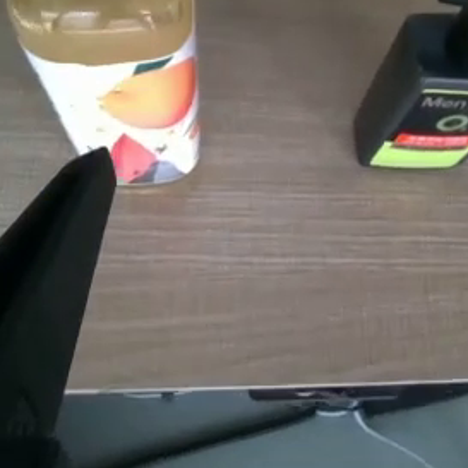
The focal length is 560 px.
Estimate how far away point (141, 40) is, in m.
0.18
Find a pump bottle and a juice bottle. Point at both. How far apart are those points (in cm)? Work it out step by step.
Pump bottle: at (451, 74), depth ≈ 21.5 cm
Juice bottle: at (108, 40), depth ≈ 17.7 cm
Gap in the image plane ≈ 12.0 cm
Depth gap = 21.5 - 17.7 = 3.8 cm
Distance = √(gap in the image plane² + depth gap²) = √(12.0² + 3.8²) = 12.6 cm
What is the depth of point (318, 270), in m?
0.29
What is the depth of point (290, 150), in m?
0.31
